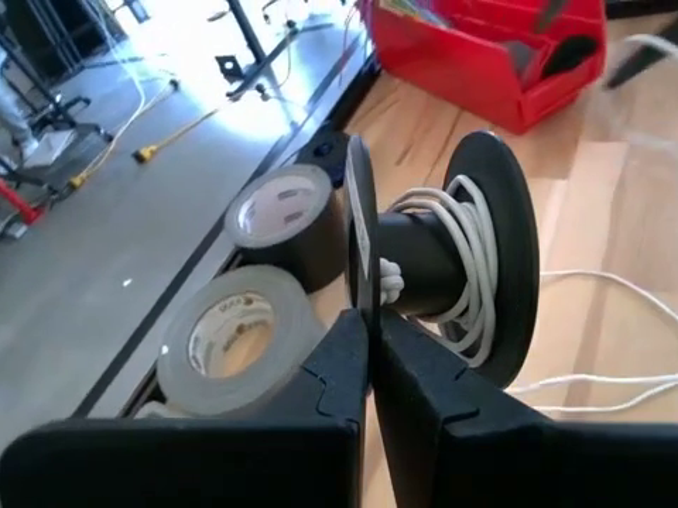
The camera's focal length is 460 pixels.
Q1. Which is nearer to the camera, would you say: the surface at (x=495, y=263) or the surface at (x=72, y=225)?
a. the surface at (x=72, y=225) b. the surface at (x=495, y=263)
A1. b.

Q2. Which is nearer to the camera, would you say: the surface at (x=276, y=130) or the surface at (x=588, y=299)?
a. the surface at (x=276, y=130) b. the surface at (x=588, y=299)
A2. b.

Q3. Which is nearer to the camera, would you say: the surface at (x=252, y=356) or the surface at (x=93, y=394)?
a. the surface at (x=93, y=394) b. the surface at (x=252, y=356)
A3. b.

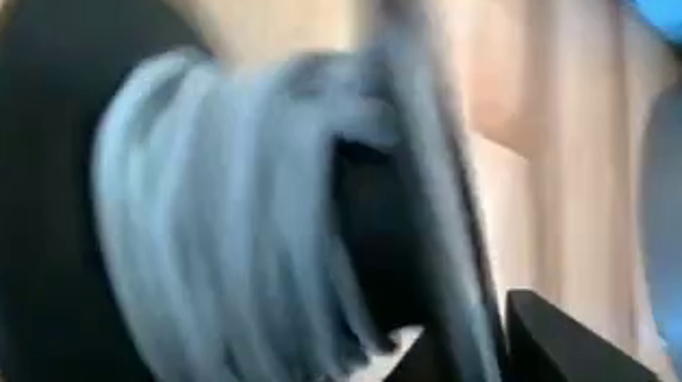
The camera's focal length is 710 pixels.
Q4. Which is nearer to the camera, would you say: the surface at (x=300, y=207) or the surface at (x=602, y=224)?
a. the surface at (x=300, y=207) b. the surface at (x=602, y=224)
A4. a.

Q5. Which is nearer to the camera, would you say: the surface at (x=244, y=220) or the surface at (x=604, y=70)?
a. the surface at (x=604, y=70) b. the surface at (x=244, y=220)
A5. b.

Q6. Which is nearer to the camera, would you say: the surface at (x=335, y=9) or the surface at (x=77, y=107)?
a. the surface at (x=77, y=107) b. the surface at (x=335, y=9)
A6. a.

